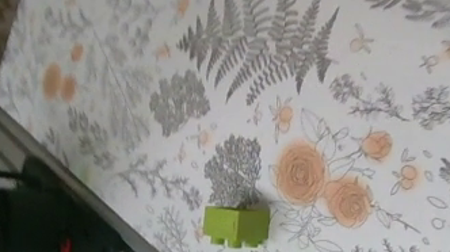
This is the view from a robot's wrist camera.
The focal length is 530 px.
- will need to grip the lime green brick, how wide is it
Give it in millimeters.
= 25
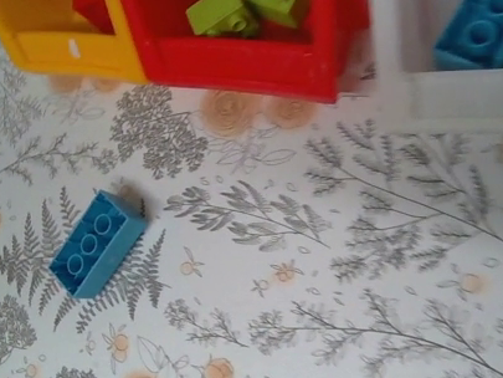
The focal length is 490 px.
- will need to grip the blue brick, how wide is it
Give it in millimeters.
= 38
